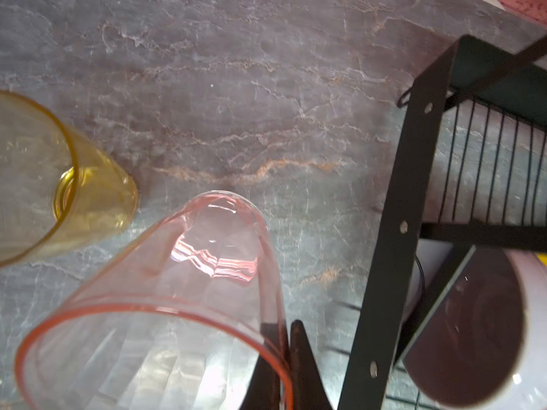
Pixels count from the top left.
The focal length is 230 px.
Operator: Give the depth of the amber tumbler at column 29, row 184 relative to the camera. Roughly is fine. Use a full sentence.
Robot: From the viewpoint of this photo, the amber tumbler at column 29, row 184 is 8 in away.
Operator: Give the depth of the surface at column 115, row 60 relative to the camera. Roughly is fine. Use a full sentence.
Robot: From the viewpoint of this photo, the surface at column 115, row 60 is 9 in away.
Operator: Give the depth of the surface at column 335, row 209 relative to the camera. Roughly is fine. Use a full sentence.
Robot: From the viewpoint of this photo, the surface at column 335, row 209 is 9 in away.
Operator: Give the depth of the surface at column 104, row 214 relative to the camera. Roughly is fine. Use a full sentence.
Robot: From the viewpoint of this photo, the surface at column 104, row 214 is 6 in away.
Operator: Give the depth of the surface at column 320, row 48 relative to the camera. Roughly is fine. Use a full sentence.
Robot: From the viewpoint of this photo, the surface at column 320, row 48 is 9 in away.
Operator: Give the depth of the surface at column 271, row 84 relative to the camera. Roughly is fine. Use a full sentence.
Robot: From the viewpoint of this photo, the surface at column 271, row 84 is 9 in away.
